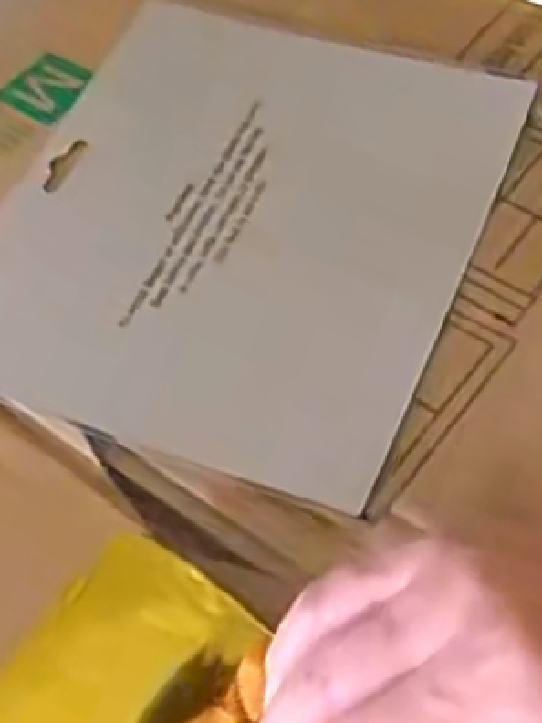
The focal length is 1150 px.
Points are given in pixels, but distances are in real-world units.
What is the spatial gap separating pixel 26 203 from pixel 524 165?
0.601ft

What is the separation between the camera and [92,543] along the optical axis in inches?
13.05

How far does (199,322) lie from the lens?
0.39 meters

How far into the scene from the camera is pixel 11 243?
413 mm

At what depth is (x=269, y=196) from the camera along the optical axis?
1.370ft

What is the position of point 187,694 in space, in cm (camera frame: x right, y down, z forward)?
(-2.2, 8.9, 30.9)

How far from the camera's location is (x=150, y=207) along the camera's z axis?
0.42 metres

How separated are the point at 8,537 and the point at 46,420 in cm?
4.5

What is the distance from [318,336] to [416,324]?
3.3 centimetres

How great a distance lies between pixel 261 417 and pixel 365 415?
0.107 ft

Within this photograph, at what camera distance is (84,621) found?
31.6 centimetres

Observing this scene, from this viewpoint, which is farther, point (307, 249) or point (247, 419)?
point (307, 249)

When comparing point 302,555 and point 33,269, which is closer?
point 302,555

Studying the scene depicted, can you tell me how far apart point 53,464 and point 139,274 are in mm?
79

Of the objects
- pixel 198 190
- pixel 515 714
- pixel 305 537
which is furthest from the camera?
pixel 198 190

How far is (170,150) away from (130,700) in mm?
210

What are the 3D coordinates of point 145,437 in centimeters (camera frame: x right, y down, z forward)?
(-4.0, 2.4, 36.4)

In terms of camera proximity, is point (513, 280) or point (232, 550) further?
point (513, 280)

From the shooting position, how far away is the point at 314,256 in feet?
1.31

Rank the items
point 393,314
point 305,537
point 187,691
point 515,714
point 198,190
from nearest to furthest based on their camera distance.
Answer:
point 515,714 < point 187,691 < point 305,537 < point 393,314 < point 198,190

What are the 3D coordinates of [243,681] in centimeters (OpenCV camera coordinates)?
(-0.7, 8.5, 30.9)

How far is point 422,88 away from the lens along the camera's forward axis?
0.44 m

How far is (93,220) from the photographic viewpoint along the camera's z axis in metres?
0.42
